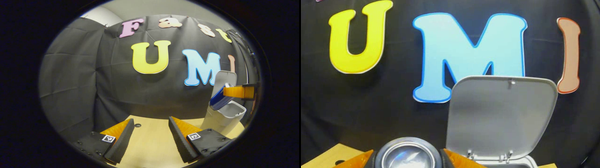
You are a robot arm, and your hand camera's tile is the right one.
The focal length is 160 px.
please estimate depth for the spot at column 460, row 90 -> 227 mm
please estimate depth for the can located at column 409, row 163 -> 106 mm
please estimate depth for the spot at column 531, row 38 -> 398 mm
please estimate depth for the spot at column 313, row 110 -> 460 mm
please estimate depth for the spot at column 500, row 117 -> 234 mm
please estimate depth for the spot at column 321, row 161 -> 388 mm
